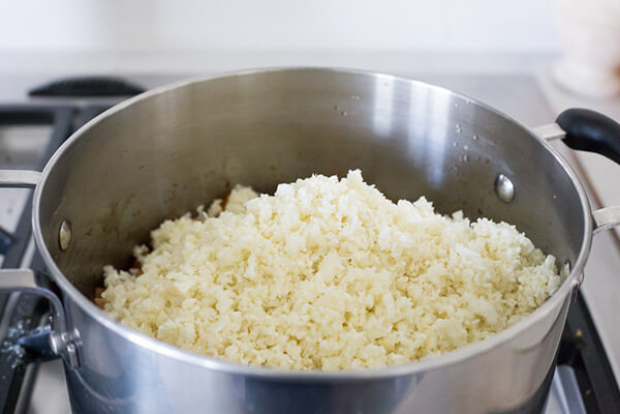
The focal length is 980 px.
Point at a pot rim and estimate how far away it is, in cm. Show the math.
Pixel: (297, 373)
Opposite edges: (36, 240), (578, 273)
Size in pixels = √((578 − 36)² + (273 − 240)²) = 543 px
Physical size ≈ 24.5 cm
Depth = focal length × physical size / size in pixels = 980 × 24.5 / 543 = 44.2 cm
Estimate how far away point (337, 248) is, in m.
0.571
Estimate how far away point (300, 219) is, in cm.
58.0
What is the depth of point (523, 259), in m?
0.580
